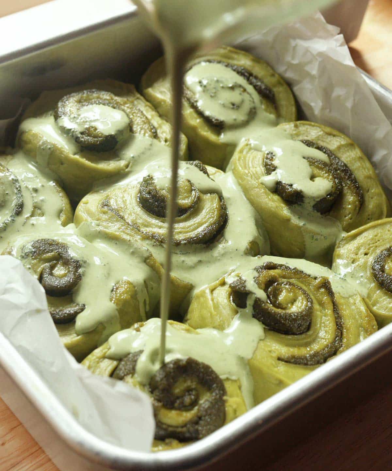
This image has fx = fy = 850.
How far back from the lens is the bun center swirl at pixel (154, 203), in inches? 14.8 inches
